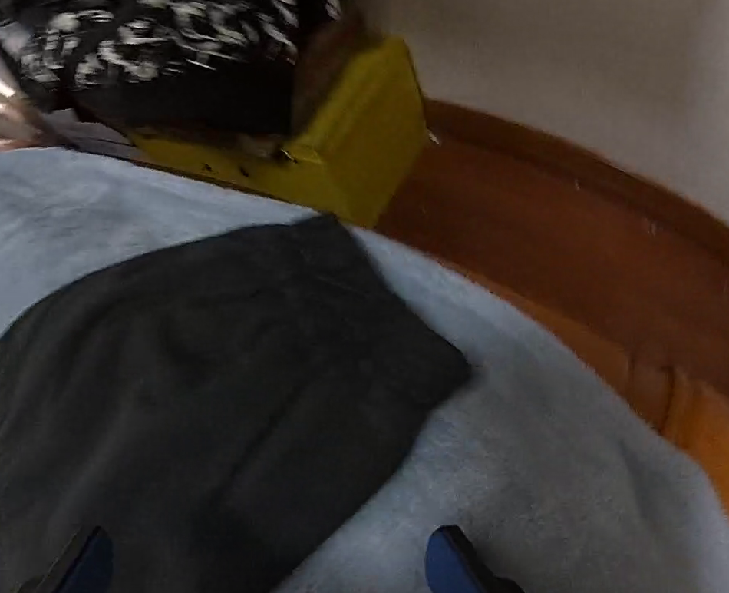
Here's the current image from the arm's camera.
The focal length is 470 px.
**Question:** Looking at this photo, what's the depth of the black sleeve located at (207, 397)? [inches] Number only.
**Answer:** 5.1

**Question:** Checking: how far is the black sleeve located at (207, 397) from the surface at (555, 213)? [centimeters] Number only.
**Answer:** 81.3

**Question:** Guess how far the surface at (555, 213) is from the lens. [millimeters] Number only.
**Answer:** 811

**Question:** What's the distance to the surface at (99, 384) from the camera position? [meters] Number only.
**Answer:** 0.137

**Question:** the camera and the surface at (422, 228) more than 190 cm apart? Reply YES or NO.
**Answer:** NO

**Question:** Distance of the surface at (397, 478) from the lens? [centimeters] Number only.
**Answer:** 11.7

